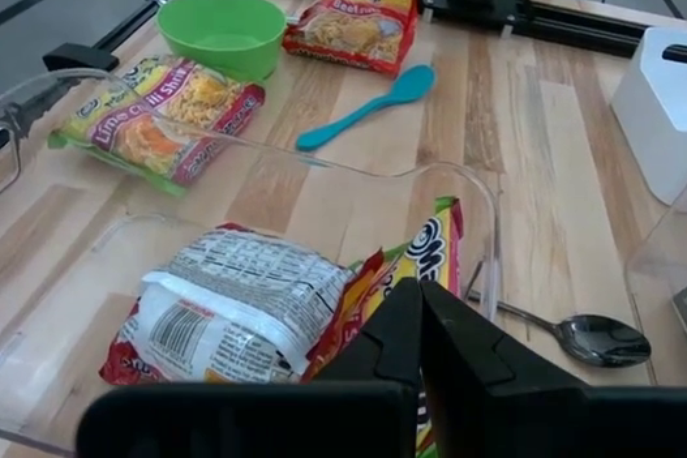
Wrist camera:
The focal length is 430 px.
The horizontal offset in the image from the tool tip to the tray seen at (72, 227) is 8.8 inches to the left.
The remaining forward travel before the fingers are even with the red-and-yellow noodle packet seen at (352, 31) is 15.5 inches.
With respect to the fingers, the red-and-yellow noodle packet seen at (352, 31) is located on the left.
The camera is separated from the tray seen at (72, 227) by 11.4 inches.
